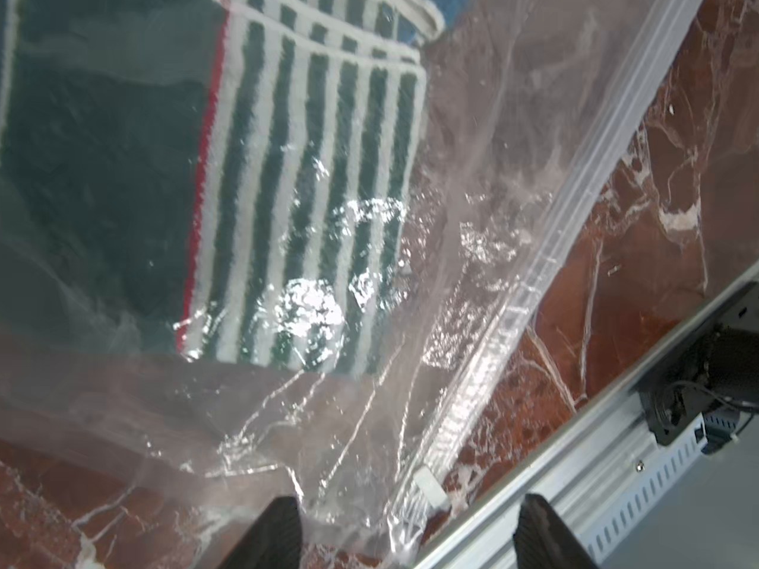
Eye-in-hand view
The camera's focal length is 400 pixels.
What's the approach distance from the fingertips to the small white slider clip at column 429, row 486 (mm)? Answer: 129 mm
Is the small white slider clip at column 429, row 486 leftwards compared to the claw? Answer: no
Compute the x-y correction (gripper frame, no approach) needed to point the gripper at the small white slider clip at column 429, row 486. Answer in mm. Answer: right by 15 mm; down by 154 mm
